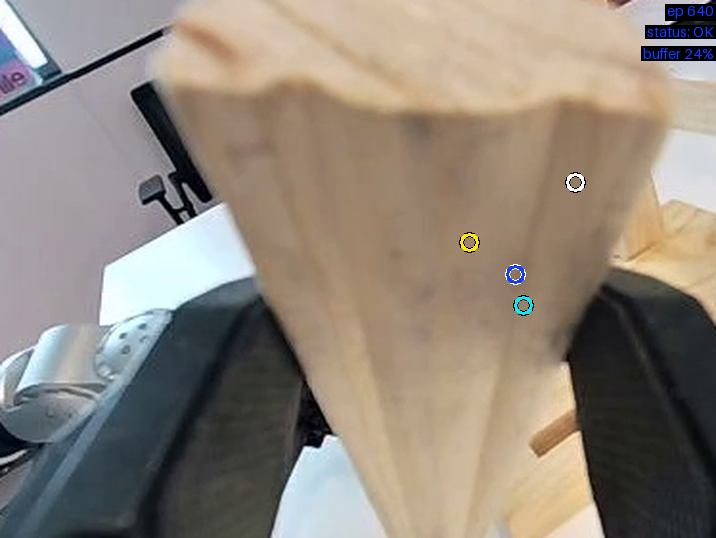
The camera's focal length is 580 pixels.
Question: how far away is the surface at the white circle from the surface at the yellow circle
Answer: 1.3 cm

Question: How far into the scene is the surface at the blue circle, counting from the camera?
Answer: 7.0 cm

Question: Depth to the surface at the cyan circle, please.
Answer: 7.4 cm

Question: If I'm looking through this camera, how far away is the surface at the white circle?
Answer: 6.2 cm

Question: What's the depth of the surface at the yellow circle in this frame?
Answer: 6.6 cm

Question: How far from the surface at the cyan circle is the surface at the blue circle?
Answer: 0.6 cm

